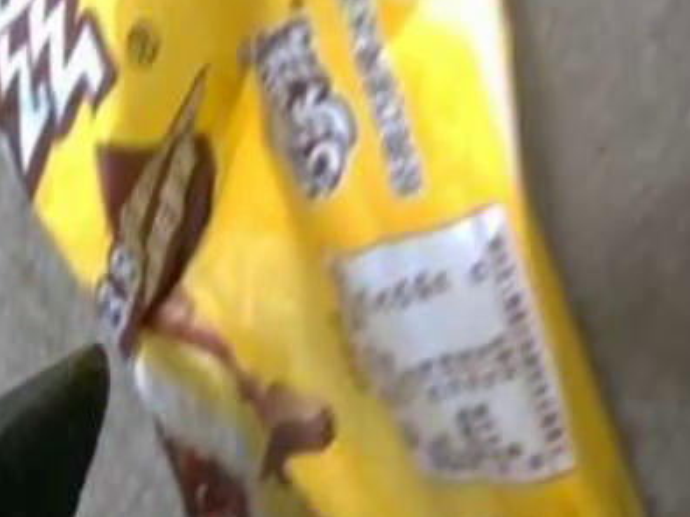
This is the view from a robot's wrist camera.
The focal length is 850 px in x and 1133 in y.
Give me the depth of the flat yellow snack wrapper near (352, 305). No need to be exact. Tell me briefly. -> It's roughly 5 inches from the lens.
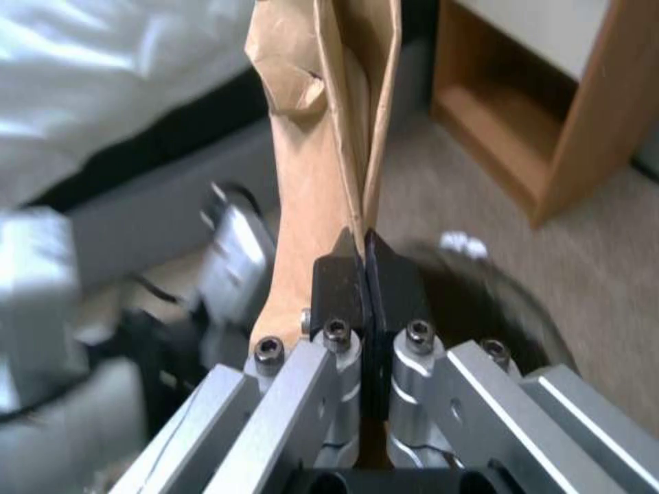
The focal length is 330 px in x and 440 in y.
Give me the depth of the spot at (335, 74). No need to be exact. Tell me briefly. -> It's roughly 5 inches from the lens.
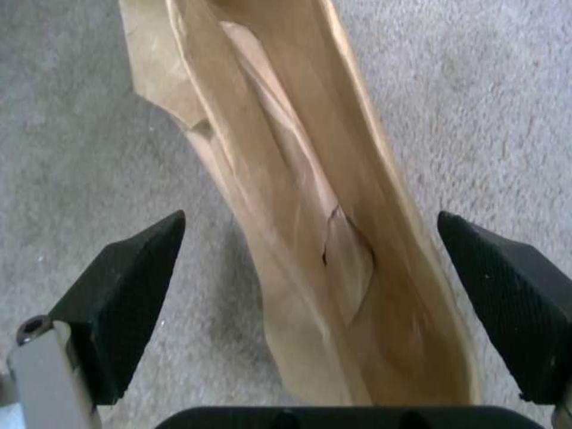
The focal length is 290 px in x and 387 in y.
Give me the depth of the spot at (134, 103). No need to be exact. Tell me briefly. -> It's roughly 6 inches from the lens.
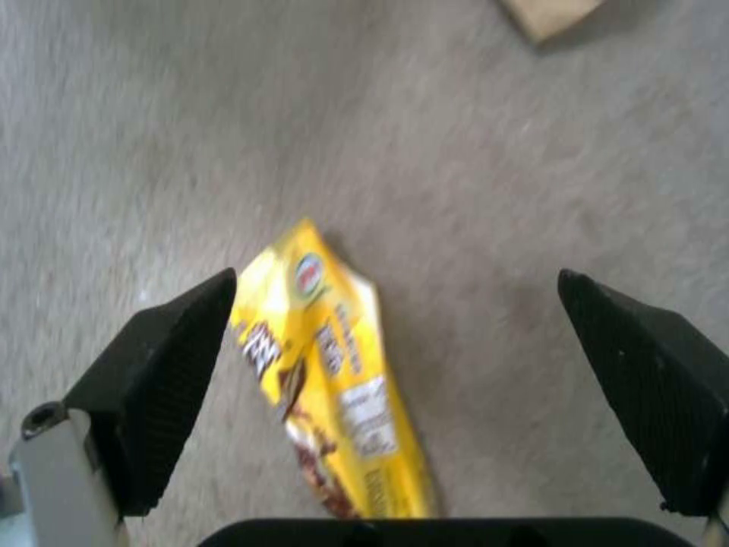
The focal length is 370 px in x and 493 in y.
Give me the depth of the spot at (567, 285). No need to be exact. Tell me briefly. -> It's roughly 5 inches from the lens.
